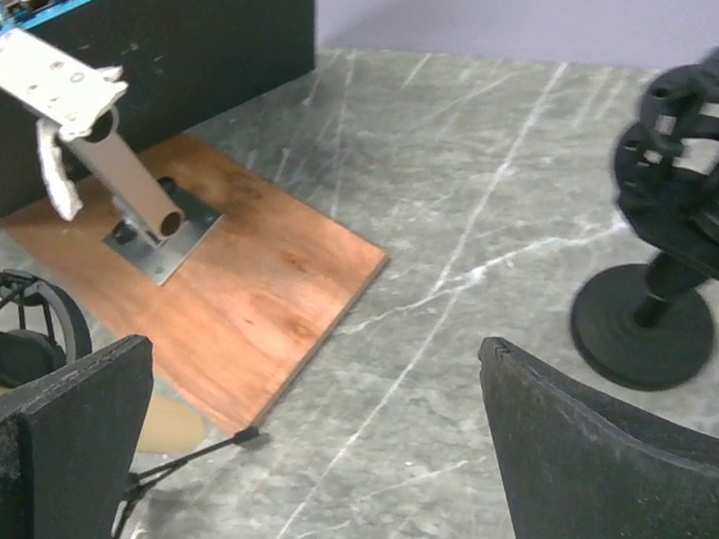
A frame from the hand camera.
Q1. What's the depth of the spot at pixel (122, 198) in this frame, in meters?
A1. approximately 0.466 m

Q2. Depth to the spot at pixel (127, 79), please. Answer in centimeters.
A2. approximately 47.9 cm

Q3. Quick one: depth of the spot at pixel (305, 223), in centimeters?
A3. approximately 56.5 cm

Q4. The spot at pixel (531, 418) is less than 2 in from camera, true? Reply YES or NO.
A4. NO

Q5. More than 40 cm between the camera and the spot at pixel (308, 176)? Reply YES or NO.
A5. YES

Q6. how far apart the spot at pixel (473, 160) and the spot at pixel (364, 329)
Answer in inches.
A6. approximately 8.4 in

